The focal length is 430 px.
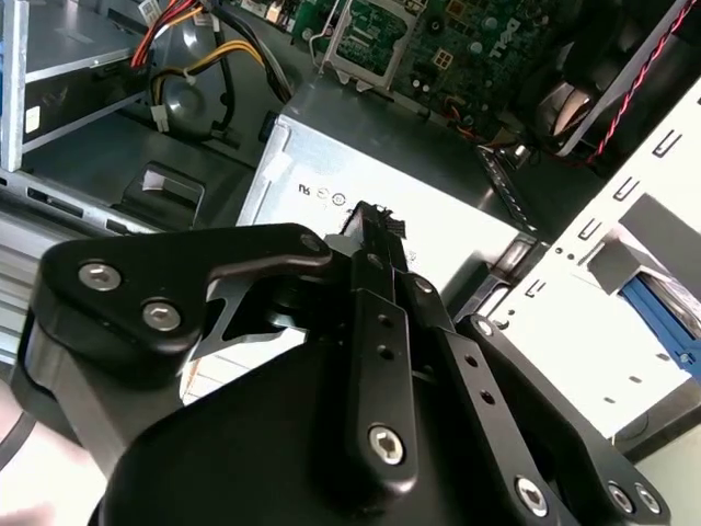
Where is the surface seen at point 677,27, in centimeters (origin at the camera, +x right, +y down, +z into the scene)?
(12.0, -8.5, 15.7)

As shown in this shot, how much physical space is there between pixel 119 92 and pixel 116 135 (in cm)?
3.6

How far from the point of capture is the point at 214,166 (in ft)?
1.101

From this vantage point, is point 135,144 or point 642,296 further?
point 642,296

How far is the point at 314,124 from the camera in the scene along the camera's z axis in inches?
7.79

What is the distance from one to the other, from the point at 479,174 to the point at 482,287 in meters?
0.083

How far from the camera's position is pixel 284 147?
196mm

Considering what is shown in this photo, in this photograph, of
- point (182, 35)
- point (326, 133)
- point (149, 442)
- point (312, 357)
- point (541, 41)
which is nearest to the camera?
point (149, 442)

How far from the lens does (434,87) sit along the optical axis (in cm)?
30.6

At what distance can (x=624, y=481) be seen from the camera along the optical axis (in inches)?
3.17

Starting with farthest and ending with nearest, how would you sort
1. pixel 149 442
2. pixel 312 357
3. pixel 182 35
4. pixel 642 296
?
pixel 642 296 > pixel 182 35 > pixel 312 357 > pixel 149 442

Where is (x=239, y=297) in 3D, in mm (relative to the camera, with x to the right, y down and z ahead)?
(-24, 8, 97)

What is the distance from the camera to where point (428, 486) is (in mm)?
68

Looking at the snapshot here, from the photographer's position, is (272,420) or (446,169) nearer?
(272,420)

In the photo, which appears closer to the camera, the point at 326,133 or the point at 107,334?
the point at 107,334

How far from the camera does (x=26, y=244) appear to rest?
0.727 feet

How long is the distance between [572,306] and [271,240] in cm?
40.8

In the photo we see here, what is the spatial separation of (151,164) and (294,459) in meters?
0.187

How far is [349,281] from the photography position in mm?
115

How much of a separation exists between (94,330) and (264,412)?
29 mm

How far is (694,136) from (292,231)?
166 millimetres

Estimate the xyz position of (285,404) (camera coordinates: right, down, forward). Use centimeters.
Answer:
(-1.1, 2.4, 7.2)

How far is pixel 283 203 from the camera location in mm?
211
